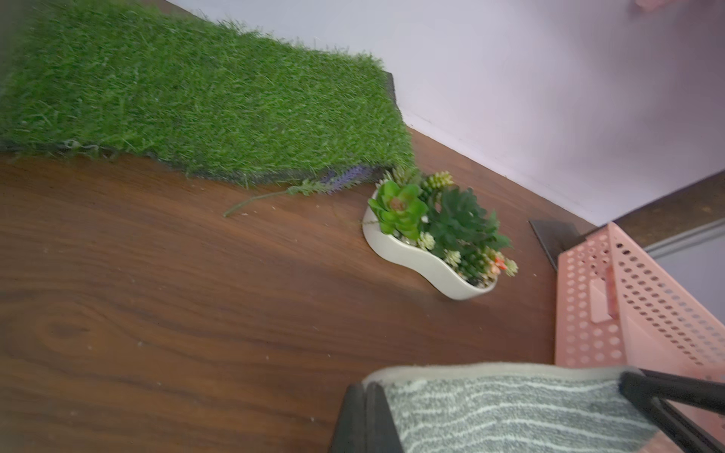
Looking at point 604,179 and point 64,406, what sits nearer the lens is point 64,406.
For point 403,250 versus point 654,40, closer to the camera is point 403,250.
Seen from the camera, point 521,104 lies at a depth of seventeen inches.
